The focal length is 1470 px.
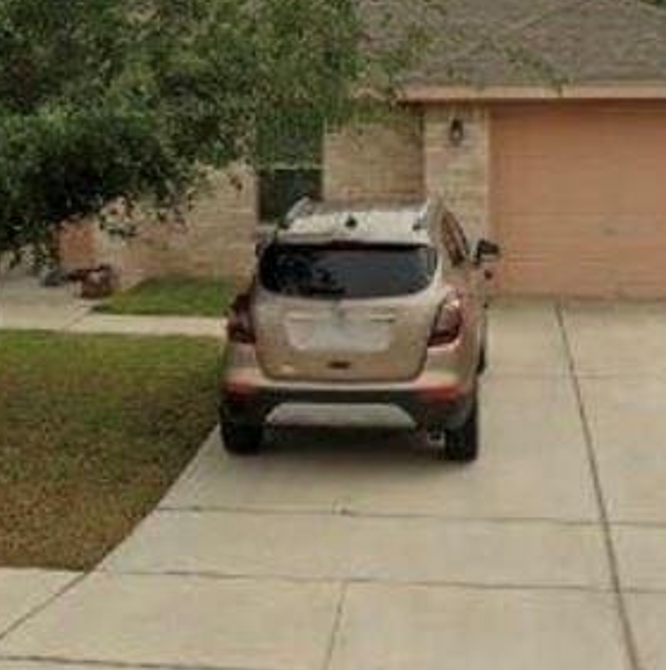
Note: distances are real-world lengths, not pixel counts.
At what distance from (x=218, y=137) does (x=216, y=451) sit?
206cm

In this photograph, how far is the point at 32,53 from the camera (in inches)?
340

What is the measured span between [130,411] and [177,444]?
1015mm

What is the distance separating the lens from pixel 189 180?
9.18 m

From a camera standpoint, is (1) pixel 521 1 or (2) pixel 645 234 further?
(1) pixel 521 1

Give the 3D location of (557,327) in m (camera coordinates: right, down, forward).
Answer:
(2.27, -0.07, 14.85)

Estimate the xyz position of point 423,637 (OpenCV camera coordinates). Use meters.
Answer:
(0.38, 1.25, 6.09)

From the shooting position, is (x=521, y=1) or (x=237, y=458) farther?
(x=521, y=1)

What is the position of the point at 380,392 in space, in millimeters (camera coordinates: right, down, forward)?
(285, 338, 8737)

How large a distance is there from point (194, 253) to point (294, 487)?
9921mm

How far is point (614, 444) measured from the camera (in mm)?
9763

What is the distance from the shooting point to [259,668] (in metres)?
5.71

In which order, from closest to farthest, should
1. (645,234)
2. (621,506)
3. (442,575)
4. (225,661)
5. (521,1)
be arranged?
(225,661)
(442,575)
(621,506)
(645,234)
(521,1)

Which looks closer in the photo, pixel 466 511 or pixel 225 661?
pixel 225 661

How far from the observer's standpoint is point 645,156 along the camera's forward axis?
56.0 feet

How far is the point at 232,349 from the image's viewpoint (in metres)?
9.05

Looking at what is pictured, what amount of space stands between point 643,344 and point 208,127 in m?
6.24

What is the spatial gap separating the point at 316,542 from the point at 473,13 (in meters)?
13.9

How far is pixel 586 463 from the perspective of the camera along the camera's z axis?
924 cm

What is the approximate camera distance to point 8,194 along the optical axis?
8489mm

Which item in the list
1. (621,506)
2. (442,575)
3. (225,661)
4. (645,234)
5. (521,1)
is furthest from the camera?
(521,1)

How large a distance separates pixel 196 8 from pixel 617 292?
942 centimetres

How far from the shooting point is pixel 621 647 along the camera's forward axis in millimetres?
6012
